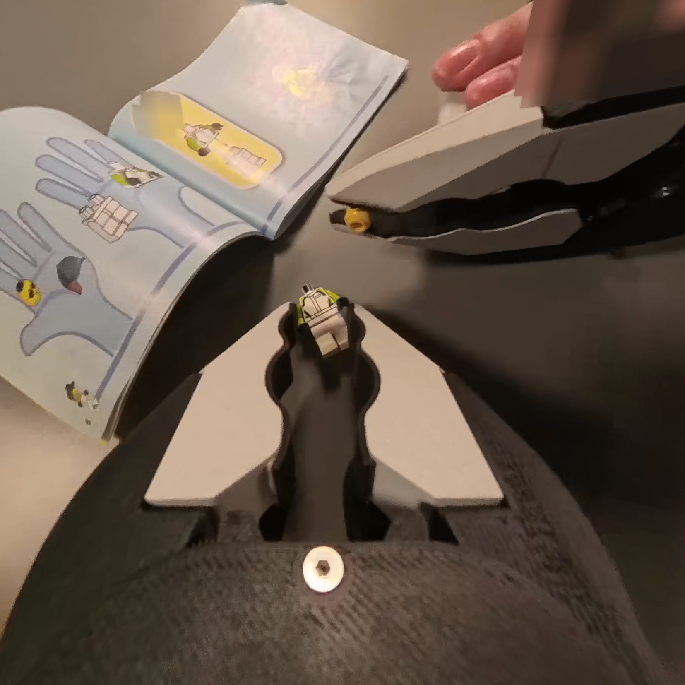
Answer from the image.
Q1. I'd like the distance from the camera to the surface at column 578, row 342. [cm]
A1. Roughly 16.0 centimetres.

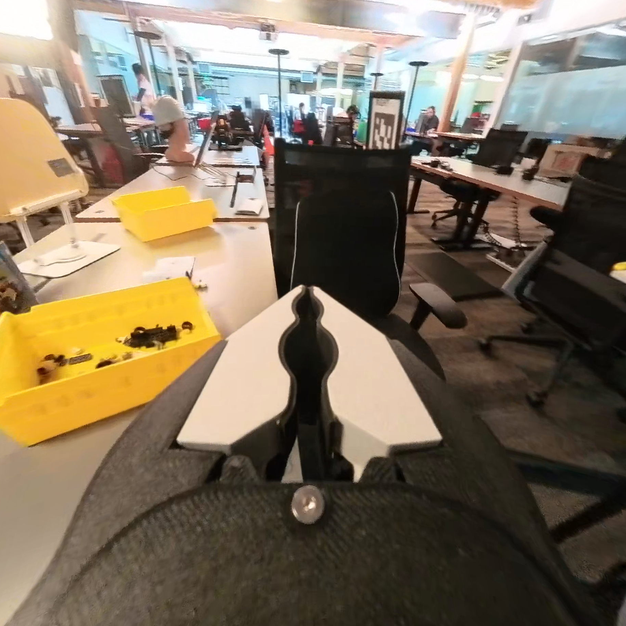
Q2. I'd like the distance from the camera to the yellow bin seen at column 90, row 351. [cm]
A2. Roughly 49.9 centimetres.

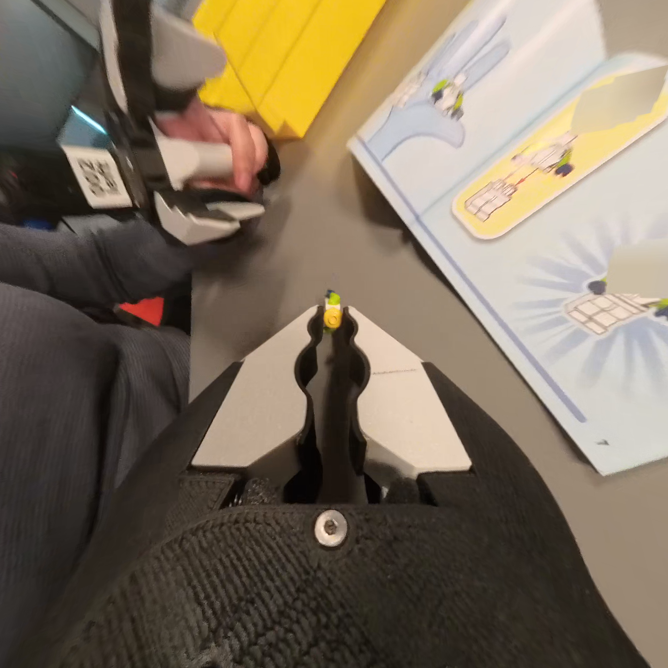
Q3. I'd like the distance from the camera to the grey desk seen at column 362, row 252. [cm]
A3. Roughly 18.4 centimetres.

